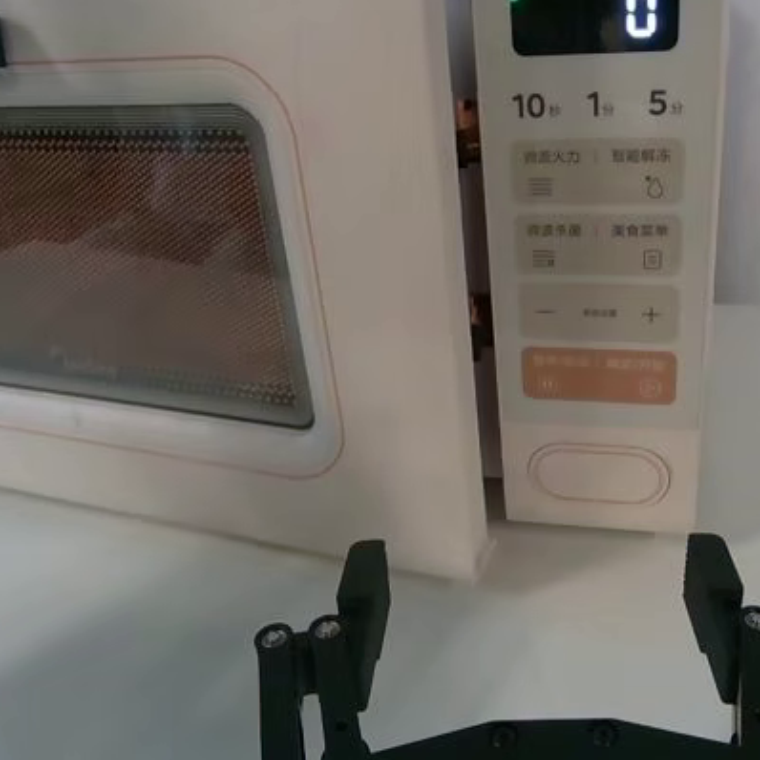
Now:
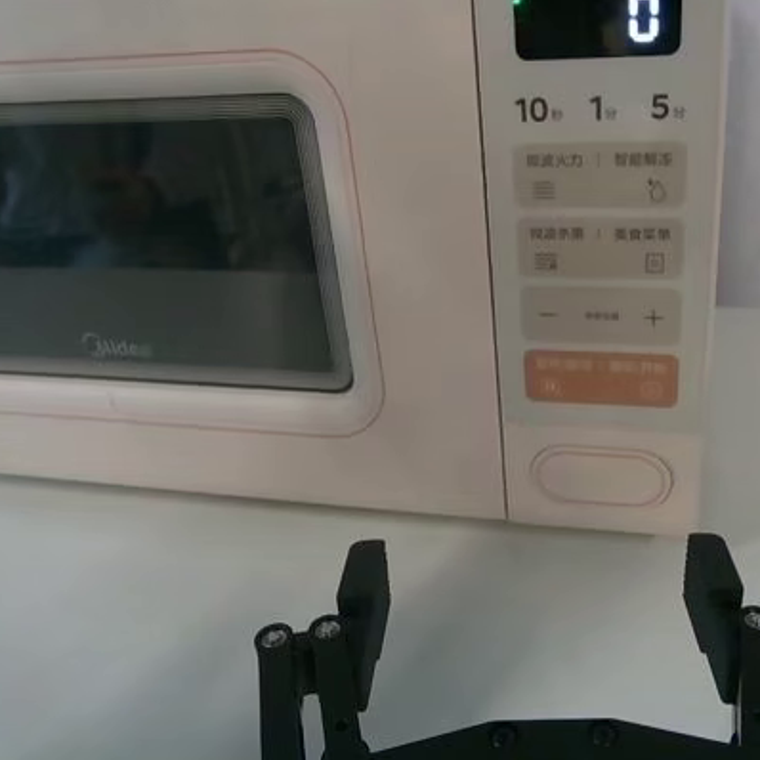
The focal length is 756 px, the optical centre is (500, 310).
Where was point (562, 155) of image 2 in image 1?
[559, 152]
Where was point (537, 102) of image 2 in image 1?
[534, 98]
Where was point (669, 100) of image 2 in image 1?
[666, 96]
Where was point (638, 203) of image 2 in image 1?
[636, 199]
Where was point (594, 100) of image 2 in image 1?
[591, 96]
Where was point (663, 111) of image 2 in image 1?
[661, 107]
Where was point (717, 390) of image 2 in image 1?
[715, 388]
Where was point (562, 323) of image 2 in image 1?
[559, 321]
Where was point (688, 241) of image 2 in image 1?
[686, 238]
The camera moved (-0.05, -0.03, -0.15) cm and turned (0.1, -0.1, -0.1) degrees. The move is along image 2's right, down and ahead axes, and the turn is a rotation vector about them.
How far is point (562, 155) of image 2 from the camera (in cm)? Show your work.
Match in image 1: (559, 152)
Lens distortion: small
Corrected for the turn = (559, 152) rotated by (-0.1, 0.1, 0.1) degrees = (561, 153)
Shift in y = 153 − 155 = -2 px, too small to triangulate
Depth ≈ 25.6 cm
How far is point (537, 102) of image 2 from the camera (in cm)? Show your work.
Match in image 1: (534, 98)
Lens distortion: small
Corrected for the turn = (534, 98) rotated by (-0.1, 0.1, 0.1) degrees = (536, 99)
Shift in y = 99 − 102 = -3 px, too small to triangulate
Depth ≈ 25.0 cm
